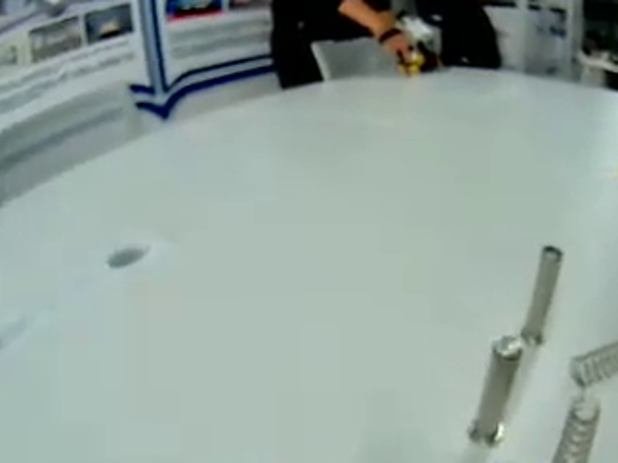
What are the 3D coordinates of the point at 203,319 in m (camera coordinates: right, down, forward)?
(-0.071, 0.056, 0.258)

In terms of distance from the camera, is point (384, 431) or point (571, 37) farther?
point (571, 37)

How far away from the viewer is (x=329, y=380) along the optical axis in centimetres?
19.8

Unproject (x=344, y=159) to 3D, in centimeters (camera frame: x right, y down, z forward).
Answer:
(4.3, -9.3, 51.2)

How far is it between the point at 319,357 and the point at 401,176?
275 mm

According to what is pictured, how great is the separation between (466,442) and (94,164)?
0.827 meters

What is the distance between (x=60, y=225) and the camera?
0.472 metres

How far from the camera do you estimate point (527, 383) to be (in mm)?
172

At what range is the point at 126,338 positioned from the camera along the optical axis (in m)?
0.250

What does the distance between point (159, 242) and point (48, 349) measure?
5.90 inches

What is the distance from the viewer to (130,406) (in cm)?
19.7

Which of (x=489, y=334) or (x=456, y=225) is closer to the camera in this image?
(x=489, y=334)

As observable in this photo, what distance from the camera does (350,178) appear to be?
0.448m

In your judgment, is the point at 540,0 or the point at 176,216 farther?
the point at 540,0

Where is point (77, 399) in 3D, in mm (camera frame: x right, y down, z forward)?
(-147, 95, 204)

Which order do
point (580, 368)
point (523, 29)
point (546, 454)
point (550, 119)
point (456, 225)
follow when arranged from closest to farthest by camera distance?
1. point (546, 454)
2. point (580, 368)
3. point (456, 225)
4. point (550, 119)
5. point (523, 29)

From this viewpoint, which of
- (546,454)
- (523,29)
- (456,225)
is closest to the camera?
(546,454)

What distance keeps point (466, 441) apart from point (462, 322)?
0.268 feet

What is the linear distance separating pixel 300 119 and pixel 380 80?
54.5 centimetres

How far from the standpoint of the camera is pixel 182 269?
320 millimetres

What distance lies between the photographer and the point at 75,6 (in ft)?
4.799

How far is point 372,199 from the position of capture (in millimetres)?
390

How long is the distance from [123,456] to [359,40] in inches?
58.69
